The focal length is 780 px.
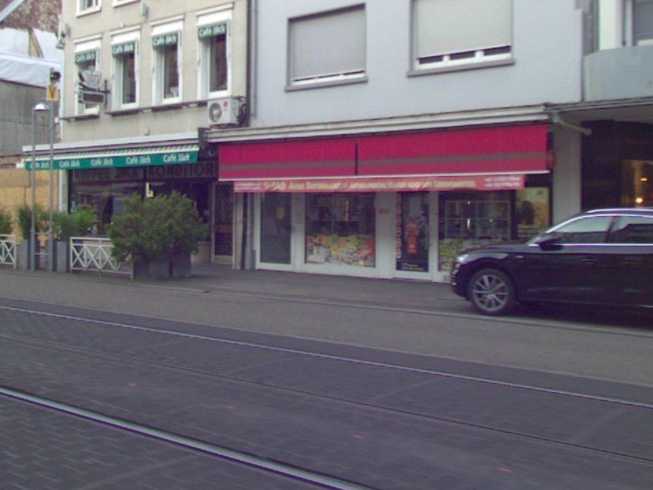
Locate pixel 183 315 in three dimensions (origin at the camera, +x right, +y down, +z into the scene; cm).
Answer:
(-220, 105, 1188)

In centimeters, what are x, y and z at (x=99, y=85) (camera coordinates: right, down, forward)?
(-723, -491, 2398)

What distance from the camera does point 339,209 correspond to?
19132 mm

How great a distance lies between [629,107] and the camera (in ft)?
45.4

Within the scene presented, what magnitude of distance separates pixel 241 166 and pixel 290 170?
59.6 inches

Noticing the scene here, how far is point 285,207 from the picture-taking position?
20027mm

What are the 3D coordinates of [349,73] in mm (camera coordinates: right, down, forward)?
(538, -4079, 18964)

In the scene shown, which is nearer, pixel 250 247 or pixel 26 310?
pixel 26 310

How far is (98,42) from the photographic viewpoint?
2432cm

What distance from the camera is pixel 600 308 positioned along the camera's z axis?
11.9 metres

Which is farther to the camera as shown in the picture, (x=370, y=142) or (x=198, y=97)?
(x=198, y=97)

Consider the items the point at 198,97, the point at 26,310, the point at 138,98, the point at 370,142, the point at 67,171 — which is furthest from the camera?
the point at 138,98

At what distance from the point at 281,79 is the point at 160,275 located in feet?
19.4

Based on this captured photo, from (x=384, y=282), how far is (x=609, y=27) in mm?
6897

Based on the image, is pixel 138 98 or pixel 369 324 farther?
pixel 138 98

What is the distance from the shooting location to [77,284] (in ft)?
57.9

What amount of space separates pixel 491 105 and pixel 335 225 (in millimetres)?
4774

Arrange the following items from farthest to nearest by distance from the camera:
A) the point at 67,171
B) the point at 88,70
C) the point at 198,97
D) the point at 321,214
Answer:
the point at 67,171
the point at 88,70
the point at 198,97
the point at 321,214

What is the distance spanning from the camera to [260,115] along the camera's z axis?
67.1ft

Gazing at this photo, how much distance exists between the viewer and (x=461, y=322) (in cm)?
1195

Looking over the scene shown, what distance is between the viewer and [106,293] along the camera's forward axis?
15582 mm

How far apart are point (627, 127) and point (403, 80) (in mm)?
4872

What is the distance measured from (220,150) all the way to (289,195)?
2.07m
